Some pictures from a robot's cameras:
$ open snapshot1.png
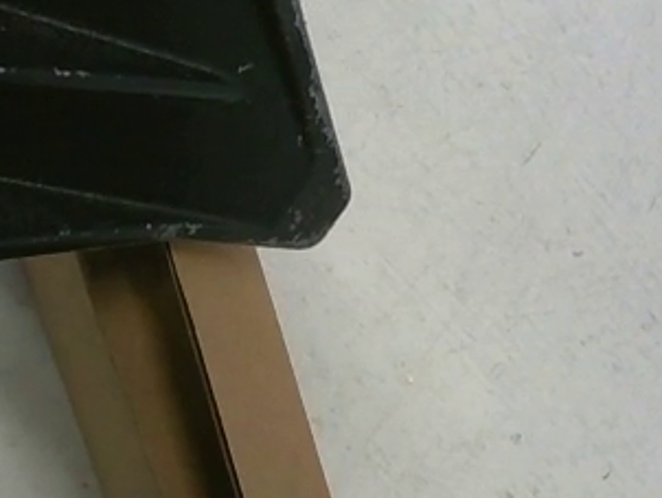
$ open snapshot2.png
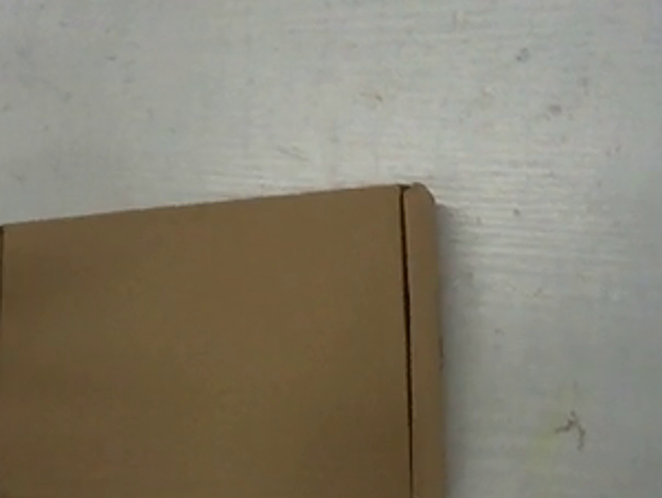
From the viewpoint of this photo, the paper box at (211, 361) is 222mm away.
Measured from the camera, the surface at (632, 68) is 229mm away.
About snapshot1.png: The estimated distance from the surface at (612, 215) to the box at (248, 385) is 195mm.
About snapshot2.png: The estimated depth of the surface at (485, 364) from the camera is 231mm.
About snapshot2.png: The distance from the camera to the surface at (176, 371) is 224mm.
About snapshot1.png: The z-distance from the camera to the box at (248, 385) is 135mm.
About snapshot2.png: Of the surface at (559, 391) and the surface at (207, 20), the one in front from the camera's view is the surface at (559, 391).
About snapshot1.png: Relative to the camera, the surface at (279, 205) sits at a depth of 126mm.
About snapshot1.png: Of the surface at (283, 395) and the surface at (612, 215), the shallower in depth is the surface at (283, 395).
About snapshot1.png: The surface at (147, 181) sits 109mm from the camera.
